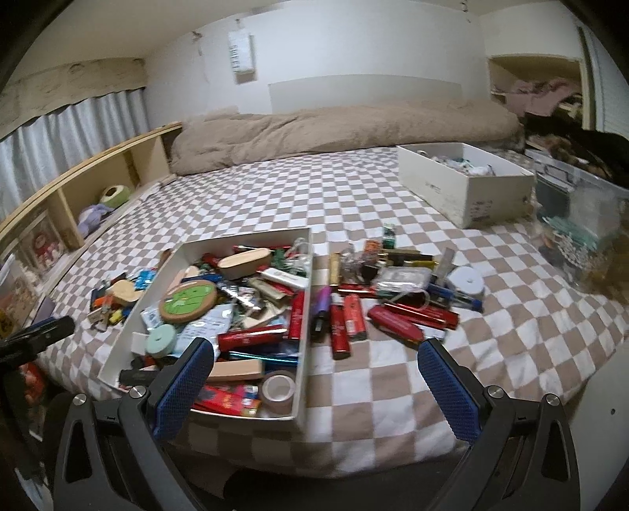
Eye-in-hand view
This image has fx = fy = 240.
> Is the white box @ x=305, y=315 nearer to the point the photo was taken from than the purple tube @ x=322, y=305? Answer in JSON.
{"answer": true}
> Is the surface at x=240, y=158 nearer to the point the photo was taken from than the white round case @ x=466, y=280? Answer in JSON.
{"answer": false}
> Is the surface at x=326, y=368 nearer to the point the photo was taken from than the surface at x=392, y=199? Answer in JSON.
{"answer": true}
